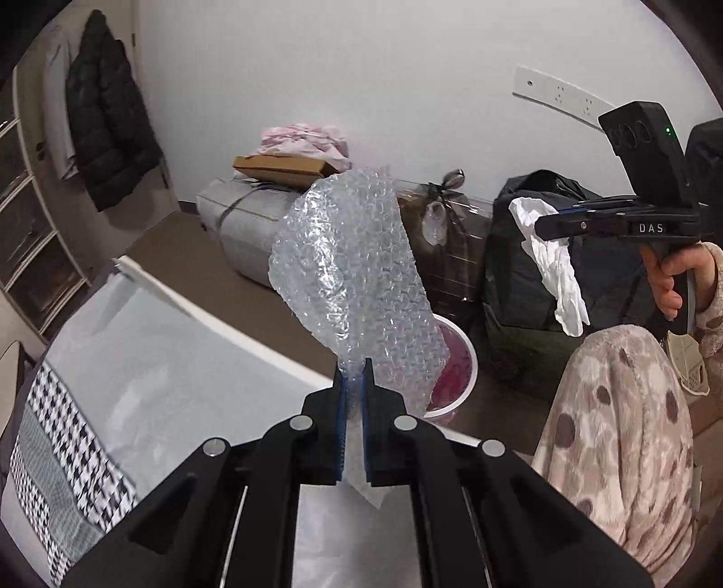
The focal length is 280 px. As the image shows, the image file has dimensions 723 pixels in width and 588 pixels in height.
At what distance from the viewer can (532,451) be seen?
2.065 ft

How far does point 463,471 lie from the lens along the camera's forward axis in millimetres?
62

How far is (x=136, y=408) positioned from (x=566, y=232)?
1.722ft

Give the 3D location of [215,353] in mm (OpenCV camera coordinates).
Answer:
(-175, 62, 307)

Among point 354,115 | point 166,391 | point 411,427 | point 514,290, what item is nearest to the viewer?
point 411,427

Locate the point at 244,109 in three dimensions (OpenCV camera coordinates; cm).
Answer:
(-46.2, -79.1, 86.2)

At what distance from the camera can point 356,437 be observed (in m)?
0.113

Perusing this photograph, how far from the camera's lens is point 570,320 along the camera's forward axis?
0.138 meters

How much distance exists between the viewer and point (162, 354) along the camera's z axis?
0.323 m

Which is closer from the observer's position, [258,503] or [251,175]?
[258,503]

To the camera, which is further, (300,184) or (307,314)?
(300,184)

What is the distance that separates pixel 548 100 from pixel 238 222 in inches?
38.99

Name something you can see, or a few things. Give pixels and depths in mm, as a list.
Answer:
- bed (149,348): 330 mm

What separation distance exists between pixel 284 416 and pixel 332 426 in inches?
8.34

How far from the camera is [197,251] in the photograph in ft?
4.280

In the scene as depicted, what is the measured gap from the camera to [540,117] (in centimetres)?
49.1

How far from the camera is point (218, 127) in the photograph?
0.981 metres

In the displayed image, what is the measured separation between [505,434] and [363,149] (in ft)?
3.292
